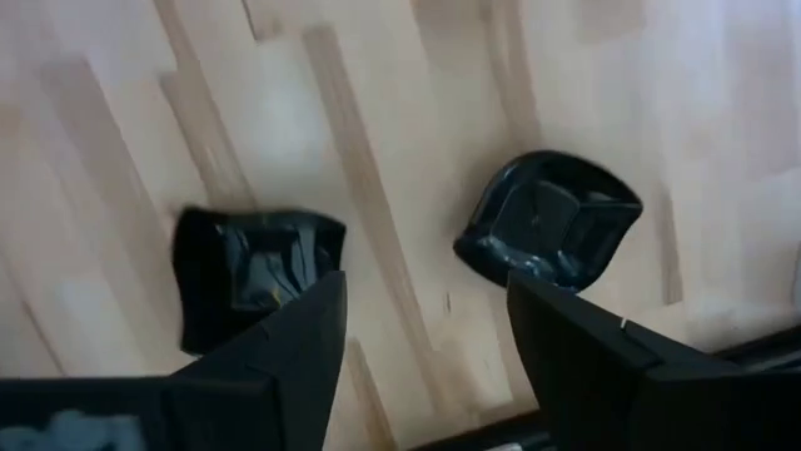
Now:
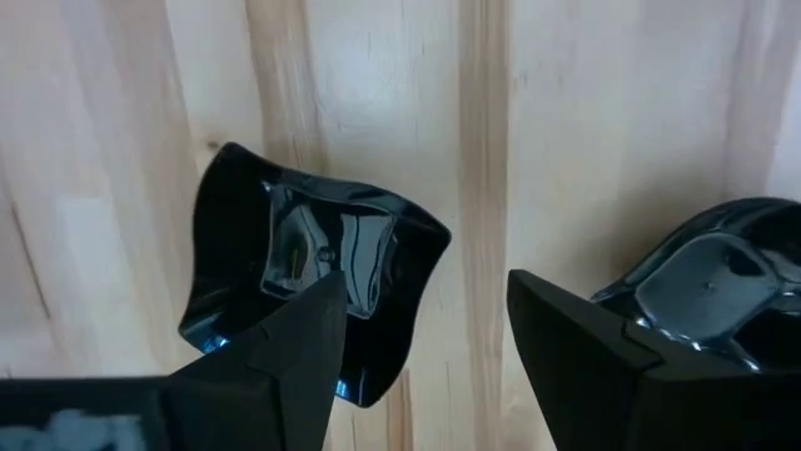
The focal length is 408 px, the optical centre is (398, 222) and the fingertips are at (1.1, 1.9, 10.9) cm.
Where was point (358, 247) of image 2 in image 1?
[300, 257]
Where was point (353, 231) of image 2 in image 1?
[293, 246]
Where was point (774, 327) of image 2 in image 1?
[580, 235]
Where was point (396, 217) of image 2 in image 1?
[314, 227]
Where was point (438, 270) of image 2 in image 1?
[346, 253]
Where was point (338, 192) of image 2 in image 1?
[270, 220]
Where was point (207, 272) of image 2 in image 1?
[193, 305]
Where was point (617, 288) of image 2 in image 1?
[475, 232]
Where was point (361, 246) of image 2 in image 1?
[301, 255]
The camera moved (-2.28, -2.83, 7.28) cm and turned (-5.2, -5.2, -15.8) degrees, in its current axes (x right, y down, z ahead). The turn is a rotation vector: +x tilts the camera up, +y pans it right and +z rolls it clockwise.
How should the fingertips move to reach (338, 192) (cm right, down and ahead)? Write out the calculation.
In image 1: (270, 220)
Lens distortion: small
Corrected for the turn = (270, 220) rotated by (5.2, 5.2, 15.8) degrees = (319, 154)
Disparity in y = 154 − 192 = -38 px
Pixels from centre = 154 − 222 = -68 px
Depth = (focal length × move down − pixels from centre × move ahead) ÷ disparity = (408 × (-2.83) − (-68) × 7.28) ÷ (-38) = (-1154.64 − (-495.04)) ÷ (-38) = -659.6 ÷ (-38) = 17.4 cm
Right of the camera = (x − centre x) × depth ÷ focal length = (338 − 398) × 17.4 ÷ 408 = -2.6 cm
Down from the camera = (y − centre y) × depth ÷ focal length = (192 − 222) × 17.4 ÷ 408 = -1.3 cm
Offset = (right, down, depth) − fingertips = (-2.6, -1.3, 17.4) − (1.1, 1.9, 10.9) = (-3.7, -3.2, 6.5) cm
Between the fingers? no
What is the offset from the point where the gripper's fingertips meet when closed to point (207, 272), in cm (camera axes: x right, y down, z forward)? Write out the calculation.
In image 1: (193, 305)
Lens distortion: small
Corrected for the turn = (193, 305) rotated by (5.2, 5.2, 15.8) degrees = (230, 214)
Disparity in y = 214 − 272 = -58 px
Pixels from centre = 214 − 222 = -8 px
Depth = (focal length × move down − pixels from centre × move ahead) ÷ disparity = (408 × (-2.83) − (-8) × 7.28) ÷ (-58) = (-1154.64 − (-58.24)) ÷ (-58) = -1096.4 ÷ (-58) = 18.9 cm
Right of the camera = (x − centre x) × depth ÷ focal length = (207 − 398) × 18.9 ÷ 408 = -8.8 cm
Down from the camera = (y − centre y) × depth ÷ focal length = (272 − 222) × 18.9 ÷ 408 = 2.3 cm
Offset = (right, down, depth) − fingertips = (-8.8, 2.3, 18.9) − (1.1, 1.9, 10.9) = (-9.9, 0.4, 8.0) cm
Between the fingers? no
